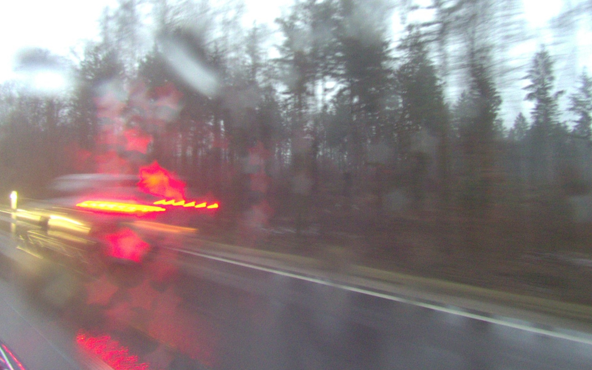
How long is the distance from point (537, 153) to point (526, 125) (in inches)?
54.4

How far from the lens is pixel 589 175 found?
596 inches

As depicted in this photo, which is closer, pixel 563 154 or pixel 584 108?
pixel 563 154

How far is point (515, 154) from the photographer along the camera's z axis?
14.3 meters

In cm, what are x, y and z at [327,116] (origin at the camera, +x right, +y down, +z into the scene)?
(159, -335, 1763)

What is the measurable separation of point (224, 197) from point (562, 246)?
67.9 ft

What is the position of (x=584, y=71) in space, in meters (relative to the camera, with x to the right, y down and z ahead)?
(8.69, -3.32, 10.97)

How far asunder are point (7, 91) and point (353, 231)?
59.0 metres

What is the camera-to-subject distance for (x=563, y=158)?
1571cm

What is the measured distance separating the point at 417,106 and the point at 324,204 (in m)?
4.60

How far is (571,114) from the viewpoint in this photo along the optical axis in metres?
15.7

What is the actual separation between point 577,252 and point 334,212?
12.0 meters

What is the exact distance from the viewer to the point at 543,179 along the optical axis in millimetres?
17783

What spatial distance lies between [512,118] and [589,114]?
743 centimetres

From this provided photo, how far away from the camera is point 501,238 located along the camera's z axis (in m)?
9.06

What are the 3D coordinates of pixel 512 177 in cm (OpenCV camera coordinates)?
(847, -29, 1426)

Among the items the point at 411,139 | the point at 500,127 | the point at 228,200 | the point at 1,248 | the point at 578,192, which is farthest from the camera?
the point at 578,192

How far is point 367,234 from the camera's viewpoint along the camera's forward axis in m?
12.3

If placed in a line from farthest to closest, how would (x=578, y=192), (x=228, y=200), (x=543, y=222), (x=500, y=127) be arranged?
(x=543, y=222) → (x=578, y=192) → (x=500, y=127) → (x=228, y=200)

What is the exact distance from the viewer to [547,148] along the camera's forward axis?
58.8ft

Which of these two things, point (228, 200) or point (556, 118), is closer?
point (228, 200)

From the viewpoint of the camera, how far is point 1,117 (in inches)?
2060

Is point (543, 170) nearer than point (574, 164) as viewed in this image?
No
